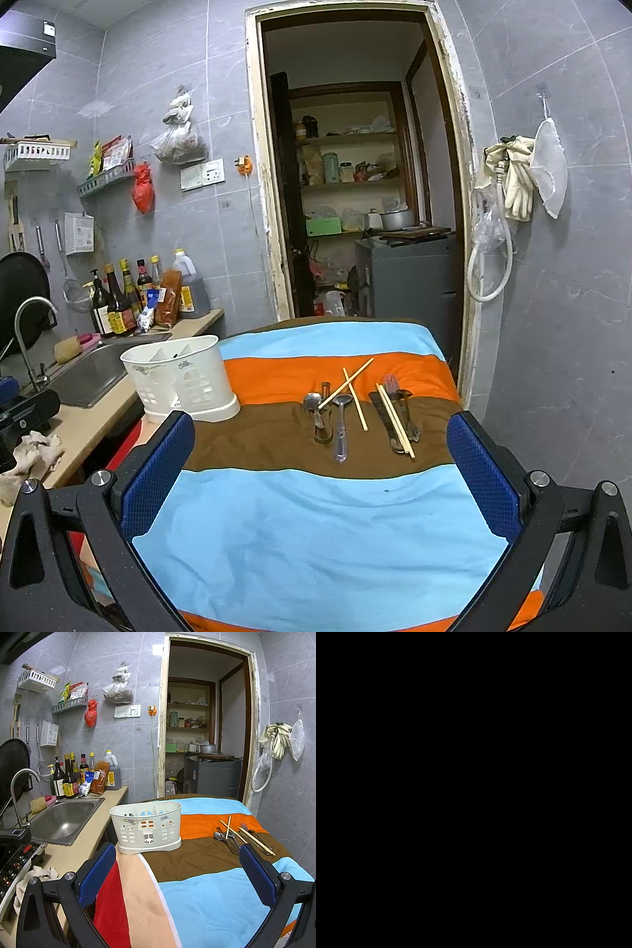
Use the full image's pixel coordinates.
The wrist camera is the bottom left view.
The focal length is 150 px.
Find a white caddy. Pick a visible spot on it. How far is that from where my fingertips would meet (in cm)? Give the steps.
Where the fingertips would meet: pixel (177, 840), depth ≈ 13.1 cm
White caddy: pixel (147, 827), depth ≈ 36.3 cm
Ahead = object depth - fingertip depth = 36.3 - 13.1 = 23.2 cm
Right of the fingertips ≈ -7.5 cm
Down from the fingertips ≈ 3.1 cm
Distance = √(ahead² + right² + down²) = √(23.2² + (-7.5)² + 3.1²) = 24.6 cm
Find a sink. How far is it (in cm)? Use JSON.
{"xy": [61, 819], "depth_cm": 67.2}
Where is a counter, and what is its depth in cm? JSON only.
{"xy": [66, 858], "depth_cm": 32.1}
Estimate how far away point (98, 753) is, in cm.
86.6
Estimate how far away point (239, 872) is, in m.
0.315
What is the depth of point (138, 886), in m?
0.286
